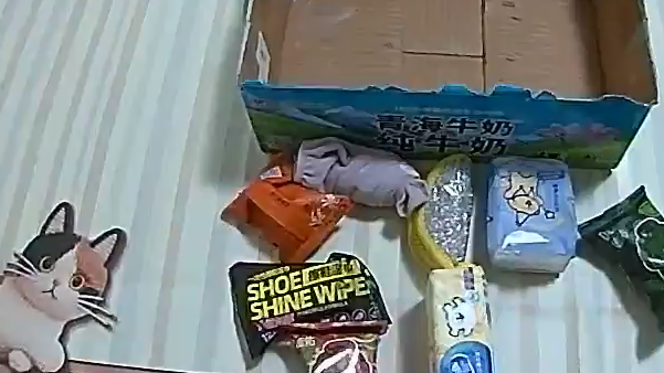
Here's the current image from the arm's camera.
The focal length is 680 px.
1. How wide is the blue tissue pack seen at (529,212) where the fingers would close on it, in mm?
Approximately 79 mm
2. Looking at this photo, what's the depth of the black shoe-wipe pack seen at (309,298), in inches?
Approximately 20.9 in
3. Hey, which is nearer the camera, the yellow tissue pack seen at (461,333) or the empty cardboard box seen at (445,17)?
The yellow tissue pack
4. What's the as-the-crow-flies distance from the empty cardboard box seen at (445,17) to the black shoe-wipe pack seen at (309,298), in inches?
Approximately 12.7 in
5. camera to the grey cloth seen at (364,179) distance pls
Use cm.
Approximately 56.0 cm
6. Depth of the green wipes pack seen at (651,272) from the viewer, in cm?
Approximately 51.9 cm
